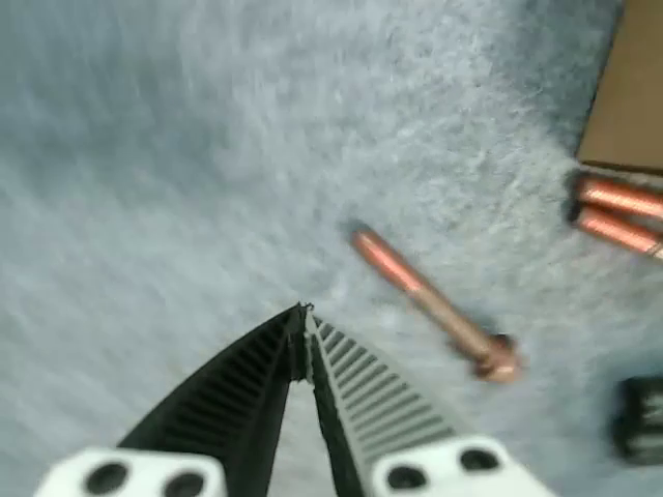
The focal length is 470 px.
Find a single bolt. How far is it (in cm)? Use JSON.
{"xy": [429, 307], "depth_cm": 17.3}
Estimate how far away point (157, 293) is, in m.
0.18
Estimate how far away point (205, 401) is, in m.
0.09
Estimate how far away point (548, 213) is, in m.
0.17
